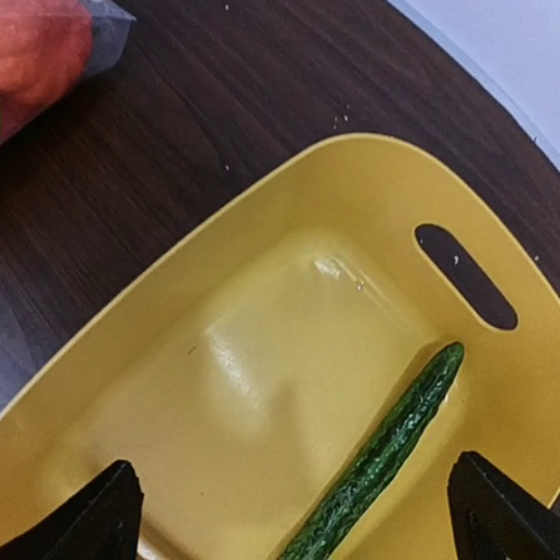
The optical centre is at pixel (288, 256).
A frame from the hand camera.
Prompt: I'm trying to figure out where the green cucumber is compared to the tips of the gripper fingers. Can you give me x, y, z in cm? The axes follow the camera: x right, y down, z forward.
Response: 5.5, 7.0, 14.6

